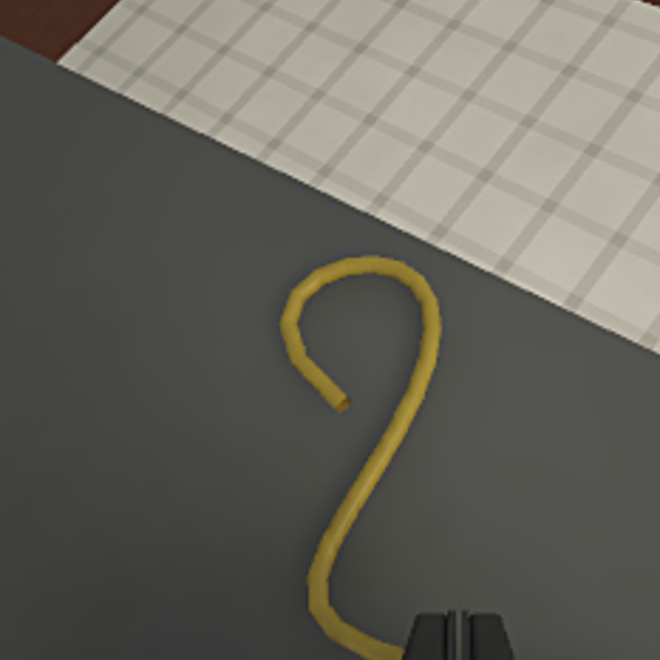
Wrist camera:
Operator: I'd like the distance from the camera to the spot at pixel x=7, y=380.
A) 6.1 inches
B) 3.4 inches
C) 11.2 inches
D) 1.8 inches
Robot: C
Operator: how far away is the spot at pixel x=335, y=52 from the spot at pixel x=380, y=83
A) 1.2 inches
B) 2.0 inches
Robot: A
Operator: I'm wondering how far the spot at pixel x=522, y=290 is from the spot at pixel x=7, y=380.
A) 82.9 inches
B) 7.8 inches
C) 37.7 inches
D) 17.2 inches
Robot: B
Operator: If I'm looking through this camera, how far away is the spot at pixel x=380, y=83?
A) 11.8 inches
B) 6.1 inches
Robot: A
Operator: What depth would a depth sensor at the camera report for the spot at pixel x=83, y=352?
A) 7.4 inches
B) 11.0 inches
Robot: B
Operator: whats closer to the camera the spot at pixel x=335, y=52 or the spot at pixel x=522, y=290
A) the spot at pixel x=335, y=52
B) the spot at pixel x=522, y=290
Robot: B
